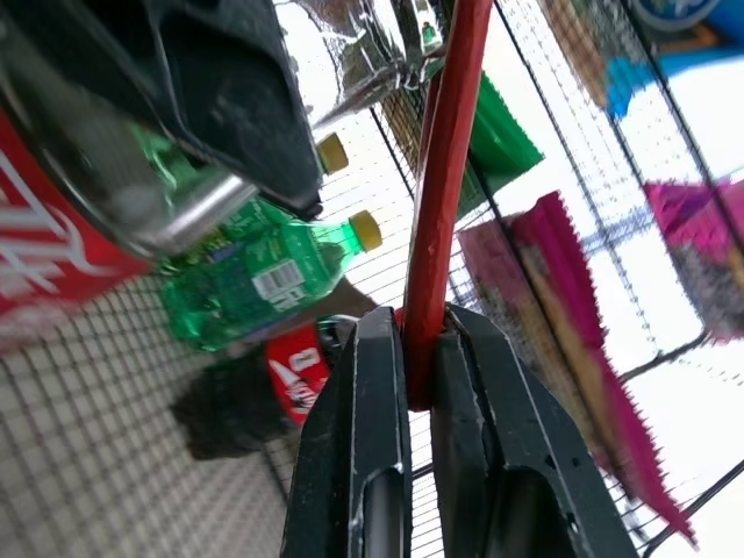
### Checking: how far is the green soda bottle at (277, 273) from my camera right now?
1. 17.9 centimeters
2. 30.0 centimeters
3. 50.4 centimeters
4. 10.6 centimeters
2

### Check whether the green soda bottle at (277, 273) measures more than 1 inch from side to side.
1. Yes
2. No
1

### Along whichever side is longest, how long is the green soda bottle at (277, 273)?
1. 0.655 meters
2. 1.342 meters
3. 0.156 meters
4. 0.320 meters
3

